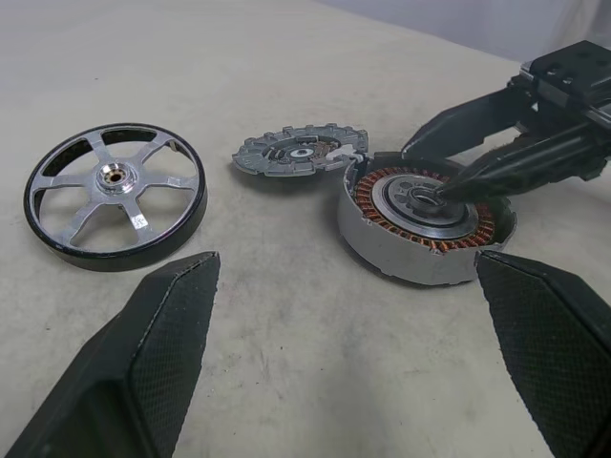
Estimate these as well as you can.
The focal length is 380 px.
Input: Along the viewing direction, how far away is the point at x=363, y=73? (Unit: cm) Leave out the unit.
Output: 38.0
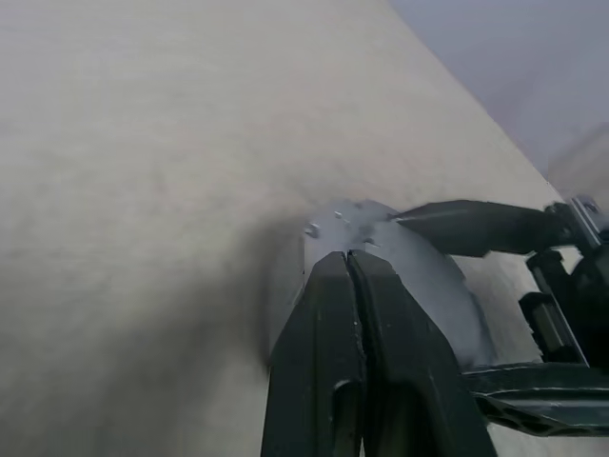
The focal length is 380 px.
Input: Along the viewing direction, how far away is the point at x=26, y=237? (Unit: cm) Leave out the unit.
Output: 10.5
